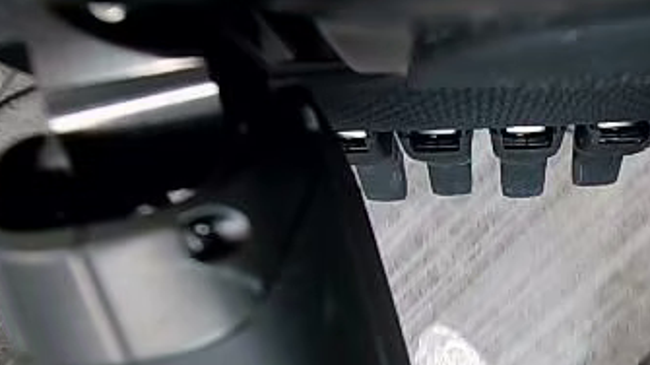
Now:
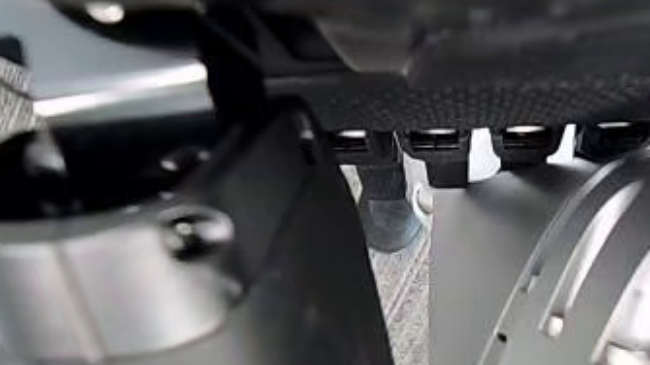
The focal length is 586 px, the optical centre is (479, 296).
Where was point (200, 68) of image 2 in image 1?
moved
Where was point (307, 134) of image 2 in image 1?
on the gripper
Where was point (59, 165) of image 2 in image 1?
on the gripper
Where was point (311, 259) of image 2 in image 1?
on the gripper
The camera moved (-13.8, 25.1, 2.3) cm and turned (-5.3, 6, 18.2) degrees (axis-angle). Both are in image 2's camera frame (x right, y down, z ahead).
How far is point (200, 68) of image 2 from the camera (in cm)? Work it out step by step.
In image 1: it moved, so can't triangulate
Depth by eye ≈ 5.3 cm
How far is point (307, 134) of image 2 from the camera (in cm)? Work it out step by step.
In image 1: it moves with the camera, so can't triangulate
Depth by eye ≈ 6.5 cm
